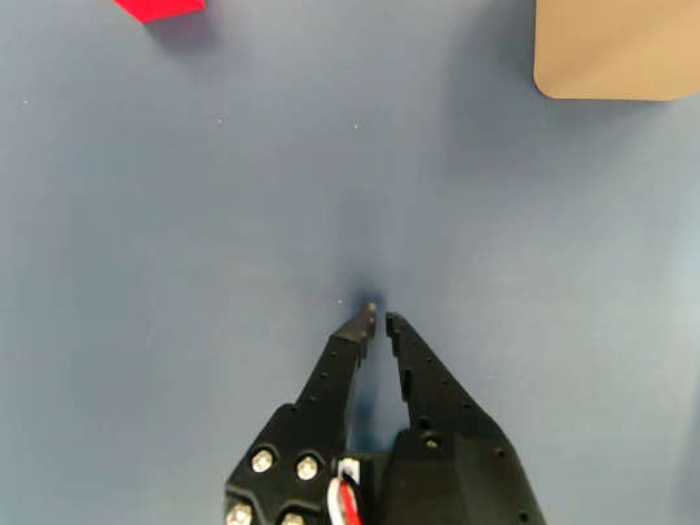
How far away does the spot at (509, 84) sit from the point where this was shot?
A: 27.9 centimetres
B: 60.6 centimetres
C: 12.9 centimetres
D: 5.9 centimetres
C
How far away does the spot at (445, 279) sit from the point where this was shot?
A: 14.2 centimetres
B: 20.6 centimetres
A
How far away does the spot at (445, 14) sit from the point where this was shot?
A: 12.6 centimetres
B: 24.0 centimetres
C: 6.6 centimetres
A
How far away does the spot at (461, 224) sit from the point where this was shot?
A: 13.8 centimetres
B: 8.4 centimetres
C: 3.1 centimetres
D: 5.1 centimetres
A
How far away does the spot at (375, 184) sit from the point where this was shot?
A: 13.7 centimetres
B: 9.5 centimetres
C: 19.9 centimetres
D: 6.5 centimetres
A
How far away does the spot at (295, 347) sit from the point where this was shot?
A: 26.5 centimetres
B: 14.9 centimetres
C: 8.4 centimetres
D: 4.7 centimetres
B
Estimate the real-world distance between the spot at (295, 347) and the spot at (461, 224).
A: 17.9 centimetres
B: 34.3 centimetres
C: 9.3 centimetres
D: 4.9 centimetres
C
